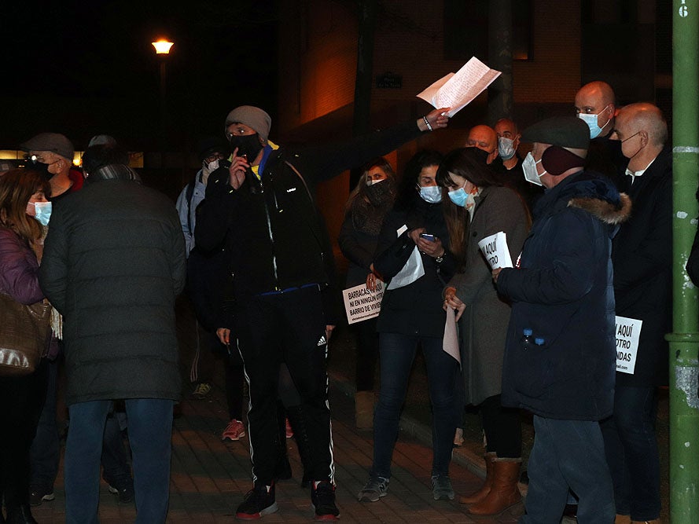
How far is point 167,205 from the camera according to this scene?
5.85 metres

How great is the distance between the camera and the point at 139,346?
5.58 meters

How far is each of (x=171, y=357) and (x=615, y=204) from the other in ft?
7.80

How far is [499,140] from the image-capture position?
958 cm

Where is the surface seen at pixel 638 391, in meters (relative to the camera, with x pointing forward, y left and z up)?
(6.02, -1.58, -0.71)

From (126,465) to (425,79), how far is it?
19888mm

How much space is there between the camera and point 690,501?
5.16 m

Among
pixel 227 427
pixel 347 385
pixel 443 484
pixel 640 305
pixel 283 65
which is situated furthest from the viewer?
pixel 283 65

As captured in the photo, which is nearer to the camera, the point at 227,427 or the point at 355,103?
the point at 227,427

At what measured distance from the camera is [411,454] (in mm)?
8638

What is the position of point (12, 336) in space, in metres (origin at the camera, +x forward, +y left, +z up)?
(5.95, 1.82, -0.40)

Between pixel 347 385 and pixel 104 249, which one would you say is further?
pixel 347 385

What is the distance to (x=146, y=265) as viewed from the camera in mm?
5642

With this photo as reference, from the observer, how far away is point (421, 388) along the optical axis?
11.5 metres

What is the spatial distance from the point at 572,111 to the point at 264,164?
21344 mm

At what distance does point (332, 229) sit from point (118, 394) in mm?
31598

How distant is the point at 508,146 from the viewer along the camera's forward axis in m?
9.50

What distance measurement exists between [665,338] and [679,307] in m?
0.23

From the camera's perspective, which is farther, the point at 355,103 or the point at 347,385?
the point at 355,103

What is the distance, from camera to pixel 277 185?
6756 millimetres

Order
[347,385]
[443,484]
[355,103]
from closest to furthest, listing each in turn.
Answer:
[443,484] → [347,385] → [355,103]

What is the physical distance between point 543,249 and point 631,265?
90 centimetres

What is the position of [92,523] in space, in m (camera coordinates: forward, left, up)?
(5.77, 1.35, -1.37)
